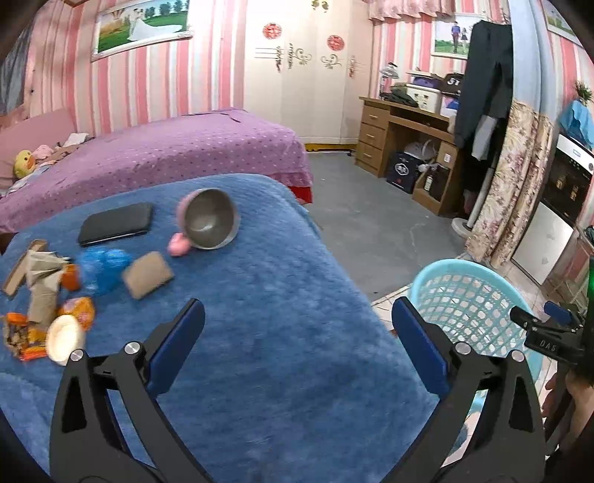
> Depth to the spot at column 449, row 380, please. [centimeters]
about 5.2cm
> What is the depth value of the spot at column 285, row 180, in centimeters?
about 108.6cm
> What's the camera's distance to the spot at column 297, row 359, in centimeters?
about 17.9cm
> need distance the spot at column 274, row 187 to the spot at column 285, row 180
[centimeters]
about 65.6cm
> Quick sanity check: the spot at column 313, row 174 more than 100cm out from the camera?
yes
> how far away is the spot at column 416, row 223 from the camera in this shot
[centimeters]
about 138.4cm
